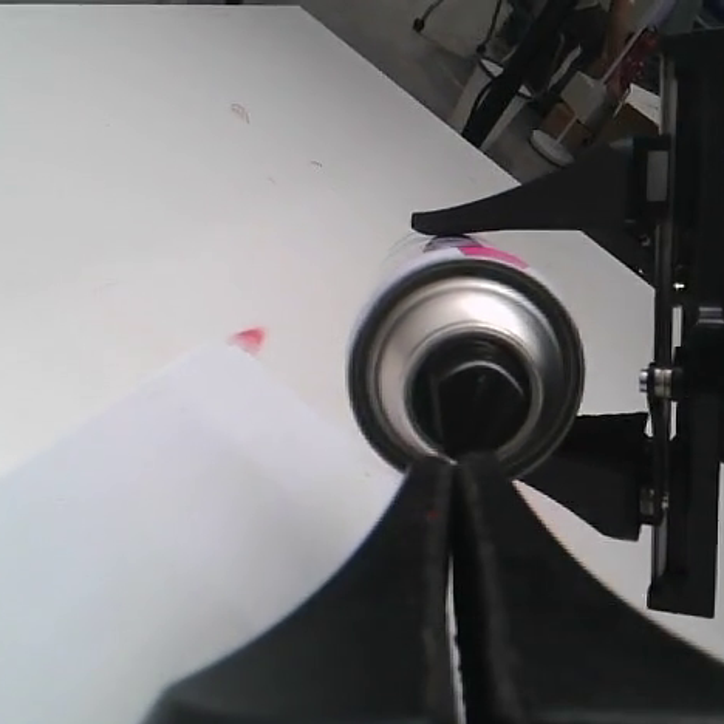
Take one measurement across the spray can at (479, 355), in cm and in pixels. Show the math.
Real size ≈ 6.0 cm
Edges: (350, 346), (582, 363)
Size in the image = √((582 − 350)² + (363 − 346)²) = 233 px
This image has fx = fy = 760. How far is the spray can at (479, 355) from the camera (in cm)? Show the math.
Distance = focal length × real size / size in the image = 760 × 6.0 / 233 = 19.6 cm
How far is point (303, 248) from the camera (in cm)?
50.5
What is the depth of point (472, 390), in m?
0.179
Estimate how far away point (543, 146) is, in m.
3.552
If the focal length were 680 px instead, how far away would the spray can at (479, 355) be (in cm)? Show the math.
Distance = focal length × real size / size in the image = 680 × 6.0 / 233 = 17.5 cm
